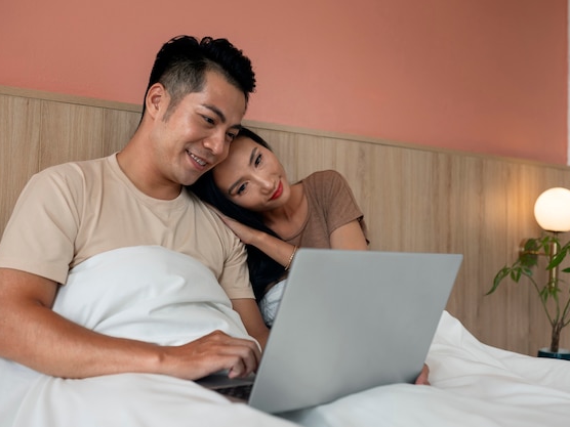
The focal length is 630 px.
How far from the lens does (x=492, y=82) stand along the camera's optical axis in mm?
2666

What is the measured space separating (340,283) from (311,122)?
1.34m

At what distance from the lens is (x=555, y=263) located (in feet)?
7.80

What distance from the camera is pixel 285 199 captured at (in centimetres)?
171

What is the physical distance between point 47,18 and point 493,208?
179 centimetres

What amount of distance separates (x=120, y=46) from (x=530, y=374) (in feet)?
4.35

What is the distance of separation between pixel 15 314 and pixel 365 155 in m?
1.40

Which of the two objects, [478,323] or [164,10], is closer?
[164,10]

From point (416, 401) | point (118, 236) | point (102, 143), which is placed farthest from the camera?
point (102, 143)

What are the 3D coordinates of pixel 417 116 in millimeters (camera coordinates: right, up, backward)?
(513, 376, -2436)

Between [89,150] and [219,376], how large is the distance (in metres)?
0.82

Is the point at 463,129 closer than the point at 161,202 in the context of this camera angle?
No

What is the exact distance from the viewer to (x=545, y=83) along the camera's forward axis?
283 centimetres

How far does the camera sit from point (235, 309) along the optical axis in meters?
1.54

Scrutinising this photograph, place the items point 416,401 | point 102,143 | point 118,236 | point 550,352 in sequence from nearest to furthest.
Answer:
point 416,401 < point 118,236 < point 102,143 < point 550,352

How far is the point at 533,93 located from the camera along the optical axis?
2800 mm

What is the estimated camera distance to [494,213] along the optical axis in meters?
2.55

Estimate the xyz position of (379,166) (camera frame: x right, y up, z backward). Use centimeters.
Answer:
(34, 17, -223)

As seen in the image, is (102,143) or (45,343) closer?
(45,343)

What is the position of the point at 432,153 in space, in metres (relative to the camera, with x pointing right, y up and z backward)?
(0.55, 0.23, -2.37)

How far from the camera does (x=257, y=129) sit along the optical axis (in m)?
1.93

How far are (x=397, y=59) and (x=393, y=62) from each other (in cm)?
3

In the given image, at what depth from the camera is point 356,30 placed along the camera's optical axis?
7.47 ft
